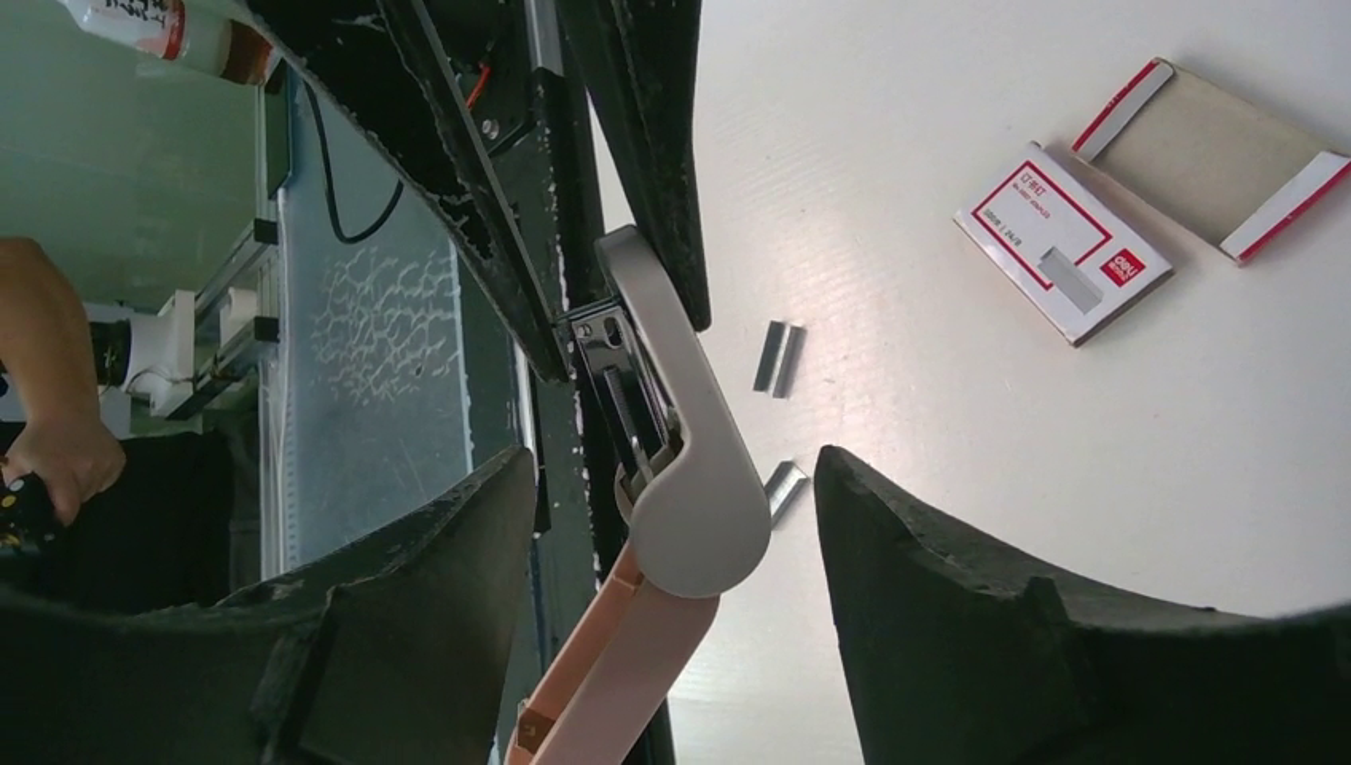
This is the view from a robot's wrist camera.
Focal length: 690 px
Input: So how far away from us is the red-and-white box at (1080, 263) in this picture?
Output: 9.3 in
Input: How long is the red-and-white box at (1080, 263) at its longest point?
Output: 2.6 in
